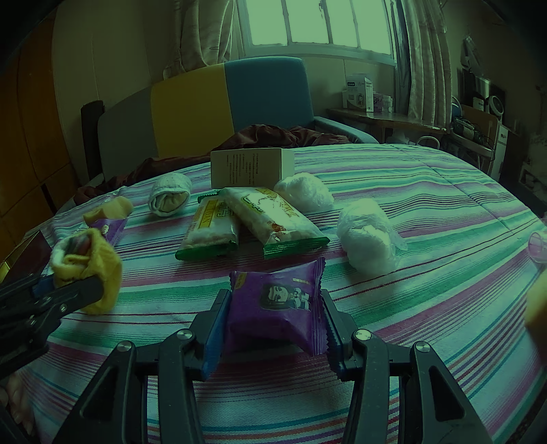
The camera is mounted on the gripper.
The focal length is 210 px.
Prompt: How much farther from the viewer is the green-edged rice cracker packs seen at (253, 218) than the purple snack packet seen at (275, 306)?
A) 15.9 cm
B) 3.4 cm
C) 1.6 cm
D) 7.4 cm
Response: D)

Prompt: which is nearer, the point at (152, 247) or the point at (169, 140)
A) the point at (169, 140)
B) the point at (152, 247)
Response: B)

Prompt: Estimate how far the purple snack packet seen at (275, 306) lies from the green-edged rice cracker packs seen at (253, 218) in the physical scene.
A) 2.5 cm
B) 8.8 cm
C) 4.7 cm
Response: B)

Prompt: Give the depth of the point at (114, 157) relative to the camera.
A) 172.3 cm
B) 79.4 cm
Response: B)

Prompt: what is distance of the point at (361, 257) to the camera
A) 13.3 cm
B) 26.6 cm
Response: A)

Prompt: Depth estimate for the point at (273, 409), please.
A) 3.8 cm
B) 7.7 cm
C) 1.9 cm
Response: B)

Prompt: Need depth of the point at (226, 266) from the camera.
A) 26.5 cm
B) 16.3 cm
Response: B)

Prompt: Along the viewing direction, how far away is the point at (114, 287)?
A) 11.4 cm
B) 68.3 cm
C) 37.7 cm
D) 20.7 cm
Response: A)

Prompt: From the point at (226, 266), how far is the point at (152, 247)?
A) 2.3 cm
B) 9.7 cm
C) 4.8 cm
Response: B)

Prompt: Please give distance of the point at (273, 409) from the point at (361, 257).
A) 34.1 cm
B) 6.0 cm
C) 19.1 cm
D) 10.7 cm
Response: D)

